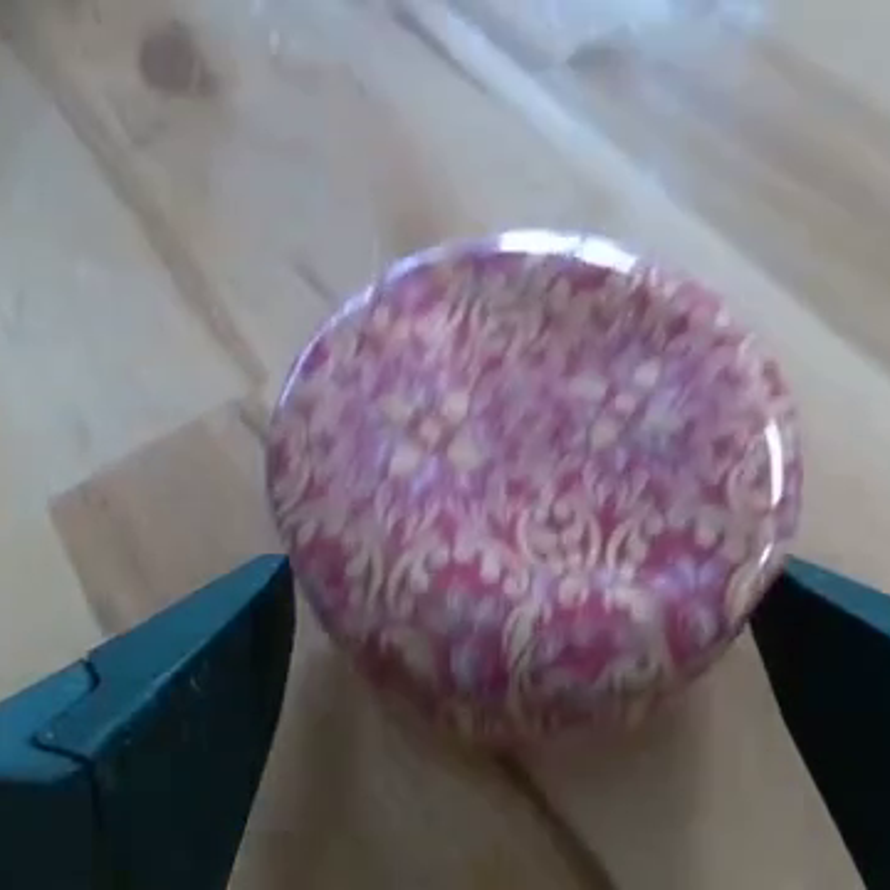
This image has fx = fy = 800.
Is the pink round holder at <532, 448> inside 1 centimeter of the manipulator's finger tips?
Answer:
Nope
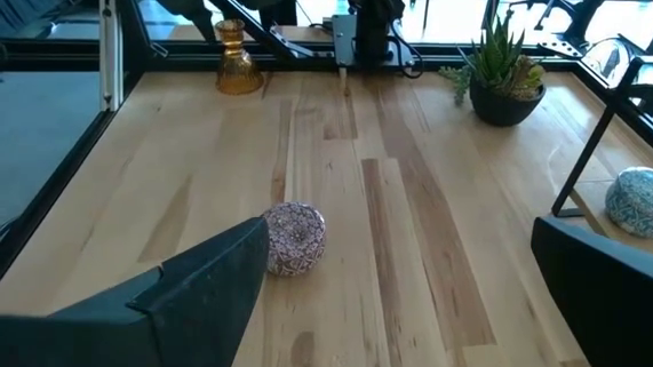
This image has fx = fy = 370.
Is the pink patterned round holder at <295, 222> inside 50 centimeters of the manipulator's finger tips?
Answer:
Yep
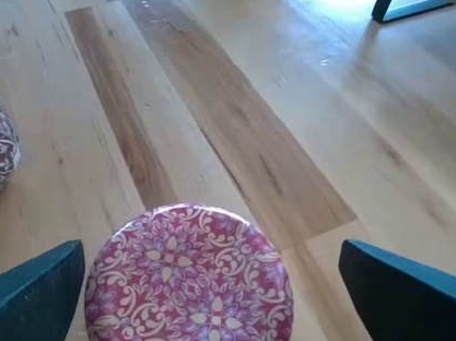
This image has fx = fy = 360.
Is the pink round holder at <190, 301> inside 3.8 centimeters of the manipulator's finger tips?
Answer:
Yep
